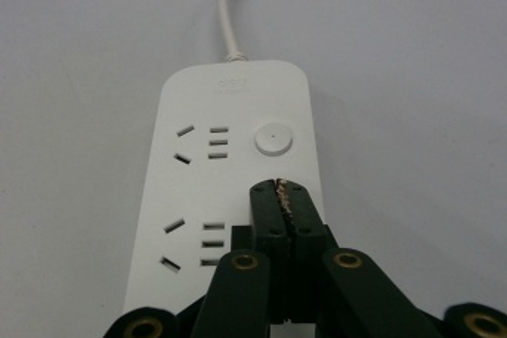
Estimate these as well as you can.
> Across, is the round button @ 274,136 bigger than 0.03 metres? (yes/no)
no
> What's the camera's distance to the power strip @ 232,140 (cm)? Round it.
13
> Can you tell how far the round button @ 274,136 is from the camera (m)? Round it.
0.12
